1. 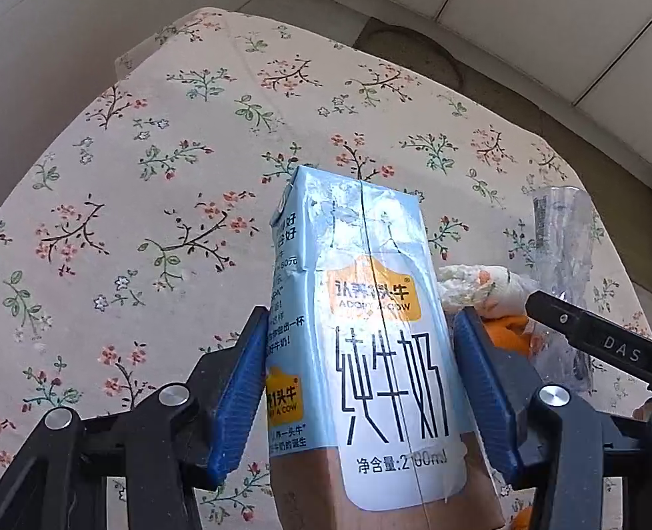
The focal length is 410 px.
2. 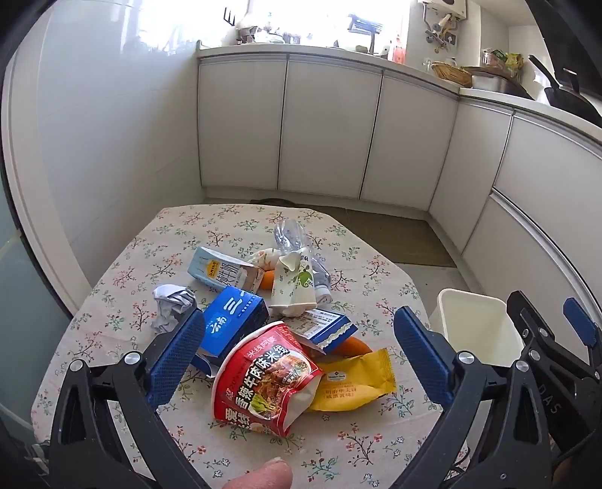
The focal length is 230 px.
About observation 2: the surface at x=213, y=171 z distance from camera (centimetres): 105.2
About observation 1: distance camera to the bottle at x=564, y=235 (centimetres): 27.2
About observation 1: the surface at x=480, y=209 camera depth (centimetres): 32.0
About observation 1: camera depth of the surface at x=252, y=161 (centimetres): 28.2
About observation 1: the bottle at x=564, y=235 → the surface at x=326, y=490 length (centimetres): 27.2
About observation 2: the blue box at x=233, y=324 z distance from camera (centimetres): 26.8
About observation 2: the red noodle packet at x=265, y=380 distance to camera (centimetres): 19.8
